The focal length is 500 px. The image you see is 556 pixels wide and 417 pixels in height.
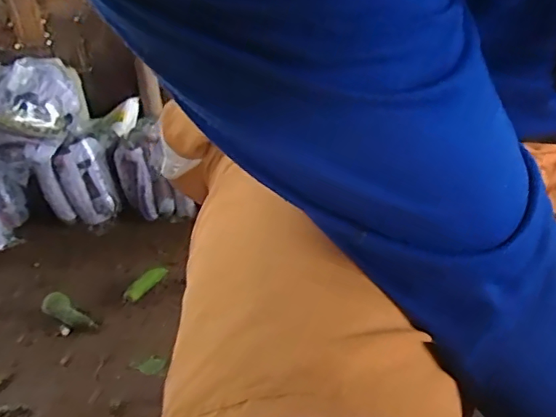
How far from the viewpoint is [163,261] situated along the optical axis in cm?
131.9

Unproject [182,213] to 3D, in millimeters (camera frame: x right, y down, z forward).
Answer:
(-247, 20, 1483)

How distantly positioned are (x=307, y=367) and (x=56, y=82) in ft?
4.540

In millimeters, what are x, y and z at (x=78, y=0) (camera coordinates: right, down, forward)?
(-629, -682, 1869)

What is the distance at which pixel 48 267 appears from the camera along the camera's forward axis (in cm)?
129.7

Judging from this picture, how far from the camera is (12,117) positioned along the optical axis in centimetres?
131.0

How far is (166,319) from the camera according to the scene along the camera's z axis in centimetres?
106.0

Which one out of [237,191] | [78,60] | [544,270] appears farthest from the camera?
[78,60]

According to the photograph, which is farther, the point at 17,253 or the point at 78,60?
the point at 78,60

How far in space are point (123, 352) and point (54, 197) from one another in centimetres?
62.1

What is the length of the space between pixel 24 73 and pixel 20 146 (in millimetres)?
174

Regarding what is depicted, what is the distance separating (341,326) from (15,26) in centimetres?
202.6

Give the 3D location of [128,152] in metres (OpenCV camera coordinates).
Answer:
(-0.373, -0.142, 1.438)

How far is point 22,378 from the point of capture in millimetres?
944

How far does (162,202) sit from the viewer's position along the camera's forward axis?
146.6cm

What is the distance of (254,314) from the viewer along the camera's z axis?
199 mm

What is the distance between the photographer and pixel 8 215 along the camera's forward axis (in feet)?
5.022

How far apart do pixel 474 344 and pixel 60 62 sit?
1.911m

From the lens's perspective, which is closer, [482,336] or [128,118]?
[482,336]

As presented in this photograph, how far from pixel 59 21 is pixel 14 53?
198mm

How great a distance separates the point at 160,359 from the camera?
0.951 meters

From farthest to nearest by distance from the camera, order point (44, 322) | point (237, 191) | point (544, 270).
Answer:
point (44, 322)
point (237, 191)
point (544, 270)
